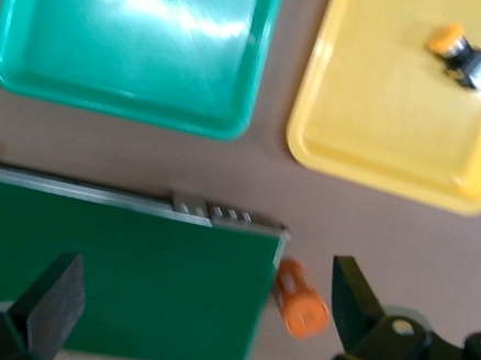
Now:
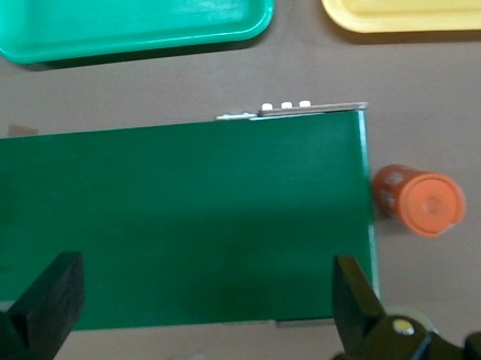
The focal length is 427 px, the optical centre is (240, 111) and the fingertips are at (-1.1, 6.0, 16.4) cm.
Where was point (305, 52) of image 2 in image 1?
[258, 155]
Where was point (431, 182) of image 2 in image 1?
[312, 302]
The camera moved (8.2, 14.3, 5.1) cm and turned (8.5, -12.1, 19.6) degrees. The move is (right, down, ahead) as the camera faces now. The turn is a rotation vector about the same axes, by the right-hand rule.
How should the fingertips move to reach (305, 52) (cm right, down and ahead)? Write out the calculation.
Match in image 1: (258, 155)
Lens distortion: small
Without the rotation = (258, 155) rotated by (-8.5, 12.1, -19.6) degrees = (377, 197)
Shift in y = 197 - 52 = 145 px
Pixels from centre = 197 - 111 = 86 px
Depth = (focal length * move down - pixels from centre * move ahead) / shift = (427 * 14.3 - 86 * 5.1) / 145 = (6106.1 - 438.6) / 145 = 5667.5 / 145 = 39.1 cm
Right of the camera = (x - centre x) * depth / focal length = (305 - 240) * 39.1 / 427 = 6.0 cm
Down from the camera = (y - centre y) * depth / focal length = (52 - 111) * 39.1 / 427 = -5.4 cm
From the fingertips = (right, down, depth) - fingertips = (6.0, -5.4, 39.1) - (-1.1, 6.0, 16.4) = (7.1, -11.4, 22.7) cm
Between the fingers? no
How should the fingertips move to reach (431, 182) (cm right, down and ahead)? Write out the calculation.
Match in image 1: (312, 302)
Lens distortion: small
Without the rotation = (312, 302) rotated by (-8.5, 12.1, -19.6) degrees = (502, 344)
Shift in y = 344 - 182 = 162 px
Pixels from centre = 344 - 111 = 233 px
Depth = (focal length * move down - pixels from centre * move ahead) / shift = (427 * 14.3 - 233 * 5.1) / 162 = (6106.1 - 1188.3) / 162 = 4917.8 / 162 = 30.4 cm
Right of the camera = (x - centre x) * depth / focal length = (431 - 240) * 30.4 / 427 = 13.6 cm
Down from the camera = (y - centre y) * depth / focal length = (182 - 111) * 30.4 / 427 = 5.1 cm
From the fingertips = (right, down, depth) - fingertips = (13.6, 5.1, 30.4) - (-1.1, 6.0, 16.4) = (14.7, -0.9, 14.0) cm
Between the fingers? no
